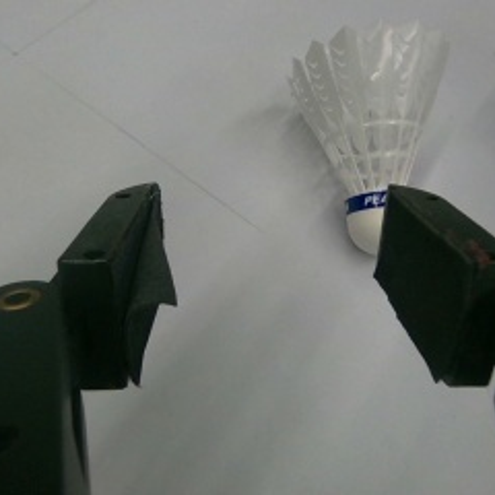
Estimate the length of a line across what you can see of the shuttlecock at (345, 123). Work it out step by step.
True span ≈ 4.9 cm
Edges: (297, 108), (417, 147)
Apparent span = √((417 − 297)² + (147 − 108)²) = 126 px
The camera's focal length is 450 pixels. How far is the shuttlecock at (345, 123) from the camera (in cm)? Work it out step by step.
Depth = focal length × true span / apparent span = 450 × 4.9 / 126 = 17.5 cm
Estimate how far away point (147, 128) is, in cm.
19.3
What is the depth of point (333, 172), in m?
0.20
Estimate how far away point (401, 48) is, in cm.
15.8
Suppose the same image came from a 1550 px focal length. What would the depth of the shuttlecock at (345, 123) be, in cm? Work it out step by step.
Depth = focal length × true span / apparent span = 1550 × 4.9 / 126 = 60.3 cm
